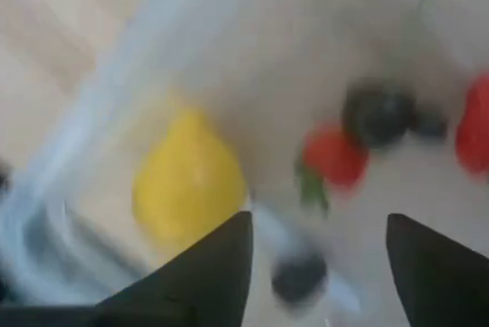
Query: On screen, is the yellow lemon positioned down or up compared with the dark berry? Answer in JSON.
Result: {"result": "down"}
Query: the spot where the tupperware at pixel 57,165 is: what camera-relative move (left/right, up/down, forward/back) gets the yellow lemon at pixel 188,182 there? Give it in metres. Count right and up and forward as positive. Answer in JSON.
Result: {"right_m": -0.080, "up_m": 0.006, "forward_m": 0.047}
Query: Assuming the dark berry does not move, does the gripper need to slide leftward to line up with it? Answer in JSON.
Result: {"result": false}
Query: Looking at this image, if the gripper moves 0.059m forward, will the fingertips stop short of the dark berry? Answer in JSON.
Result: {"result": false}
